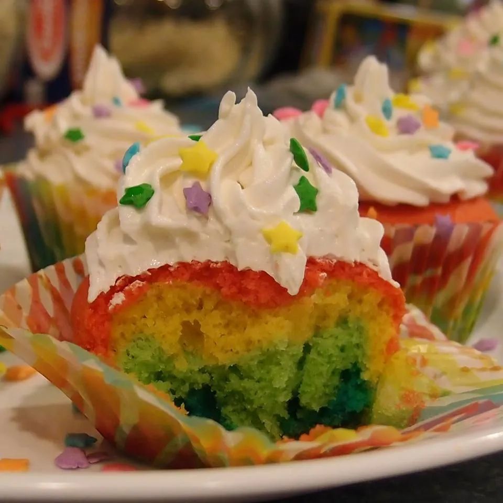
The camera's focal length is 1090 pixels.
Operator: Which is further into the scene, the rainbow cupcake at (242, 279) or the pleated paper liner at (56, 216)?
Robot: The pleated paper liner sits farther back.
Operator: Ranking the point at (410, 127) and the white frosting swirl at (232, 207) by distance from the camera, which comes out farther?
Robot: The point at (410, 127) is deeper.
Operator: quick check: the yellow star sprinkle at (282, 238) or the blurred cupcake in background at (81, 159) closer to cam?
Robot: The yellow star sprinkle is in front.
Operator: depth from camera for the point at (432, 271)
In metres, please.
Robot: It's roughly 0.304 metres from the lens.
